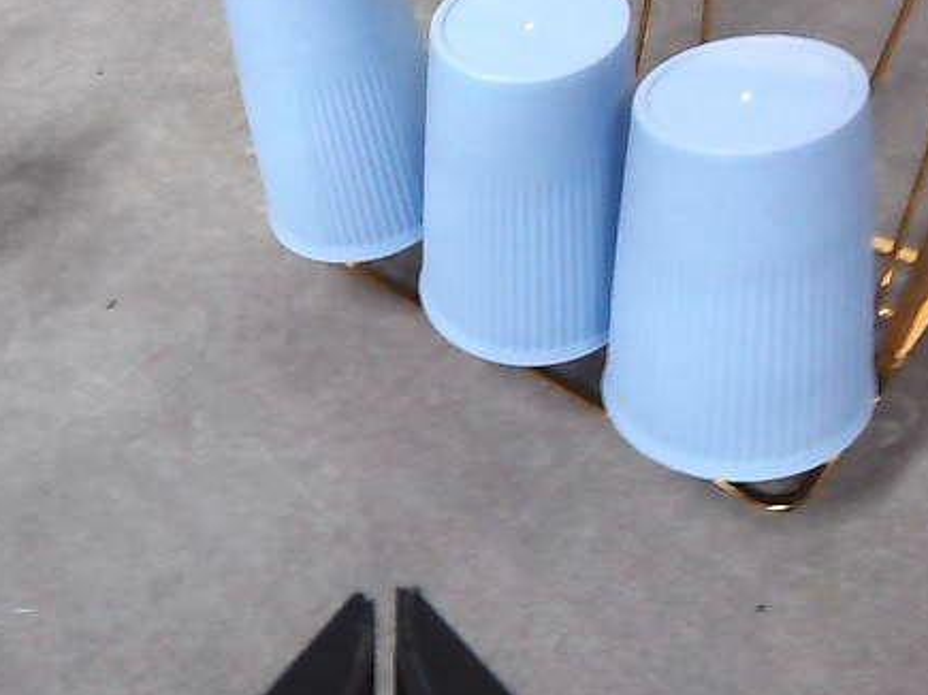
1. From end to end, how long is the cup at x=739, y=374?
a. 44.7 cm
b. 83.9 cm
c. 12.7 cm
d. 23.8 cm
c
2. What distance separates the cup at x=739, y=374 from the camera?
a. 26.8 cm
b. 15.9 cm
a
